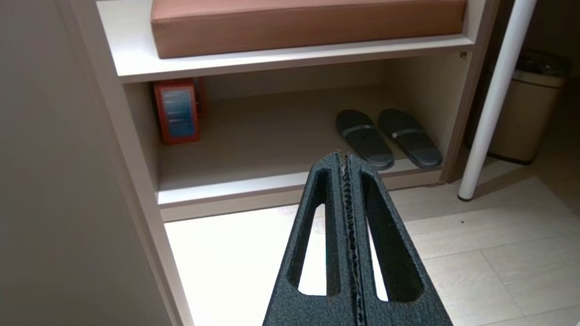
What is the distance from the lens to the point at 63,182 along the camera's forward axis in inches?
21.89

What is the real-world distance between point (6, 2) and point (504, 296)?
1025 millimetres

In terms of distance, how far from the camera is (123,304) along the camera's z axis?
71.4 centimetres

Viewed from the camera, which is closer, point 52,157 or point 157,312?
point 52,157

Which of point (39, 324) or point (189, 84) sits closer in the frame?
point (39, 324)

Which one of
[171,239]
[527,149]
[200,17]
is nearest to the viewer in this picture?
[200,17]

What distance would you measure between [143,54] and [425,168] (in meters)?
0.79

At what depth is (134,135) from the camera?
548mm

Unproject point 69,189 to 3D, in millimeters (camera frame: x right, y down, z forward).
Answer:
(-287, 35, 563)

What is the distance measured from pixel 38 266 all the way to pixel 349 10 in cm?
76.9

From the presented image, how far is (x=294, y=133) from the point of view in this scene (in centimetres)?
133.3

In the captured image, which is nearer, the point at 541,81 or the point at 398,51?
the point at 398,51

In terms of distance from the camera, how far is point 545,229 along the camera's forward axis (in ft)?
3.58

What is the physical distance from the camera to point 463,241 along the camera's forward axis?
1073 mm

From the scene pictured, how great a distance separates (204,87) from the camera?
1459 mm

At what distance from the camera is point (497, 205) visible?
117.0 centimetres

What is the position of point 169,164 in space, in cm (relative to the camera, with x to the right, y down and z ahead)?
(-35.0, 0.8, 125.4)

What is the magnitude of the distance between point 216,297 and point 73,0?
0.70 m

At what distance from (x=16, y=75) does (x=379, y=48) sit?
0.72 m

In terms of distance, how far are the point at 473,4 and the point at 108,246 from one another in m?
0.90

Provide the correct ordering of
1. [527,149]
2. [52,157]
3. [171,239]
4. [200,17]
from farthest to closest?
[527,149] → [171,239] → [200,17] → [52,157]

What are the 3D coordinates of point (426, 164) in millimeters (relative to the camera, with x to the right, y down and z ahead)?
(386, 7, 1202)

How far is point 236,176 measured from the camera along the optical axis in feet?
3.96
